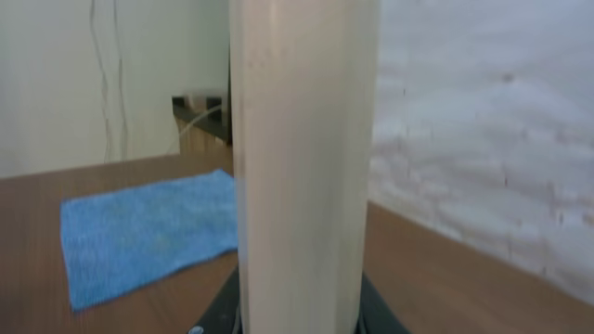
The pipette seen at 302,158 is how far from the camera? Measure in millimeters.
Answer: In camera coordinates, the pipette seen at 302,158 has a depth of 53 millimeters.
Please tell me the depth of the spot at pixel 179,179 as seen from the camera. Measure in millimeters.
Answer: Seen from the camera, the spot at pixel 179,179 lies at a depth of 675 millimeters.
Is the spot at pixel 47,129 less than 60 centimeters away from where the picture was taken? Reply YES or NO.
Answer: NO
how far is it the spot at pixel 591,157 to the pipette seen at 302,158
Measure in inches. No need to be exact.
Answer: The actual distance between the spot at pixel 591,157 and the pipette seen at 302,158 is close to 18 inches.
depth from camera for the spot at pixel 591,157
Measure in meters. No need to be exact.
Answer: Along the camera's viewing axis, the spot at pixel 591,157 is 0.35 meters out.
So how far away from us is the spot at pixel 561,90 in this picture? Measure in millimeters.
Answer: In this image, the depth of the spot at pixel 561,90 is roughly 366 millimeters.
